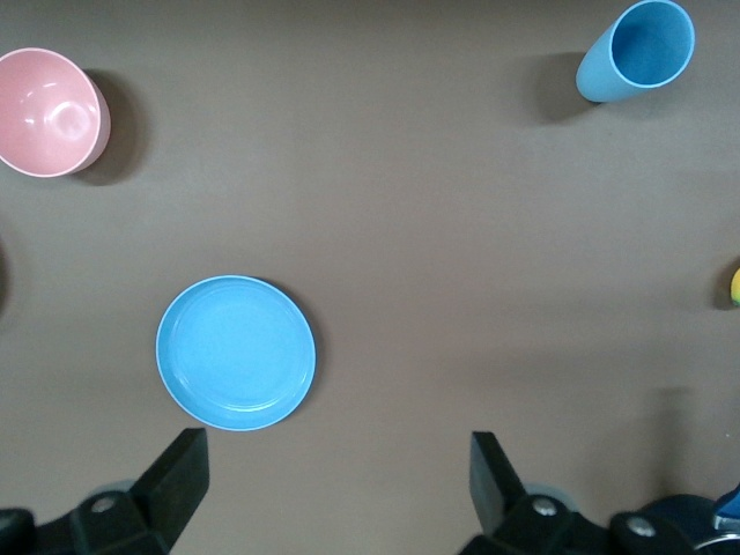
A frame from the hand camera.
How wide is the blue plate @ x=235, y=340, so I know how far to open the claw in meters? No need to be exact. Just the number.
0.20

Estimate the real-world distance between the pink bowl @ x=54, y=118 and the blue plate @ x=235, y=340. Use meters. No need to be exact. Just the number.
0.34

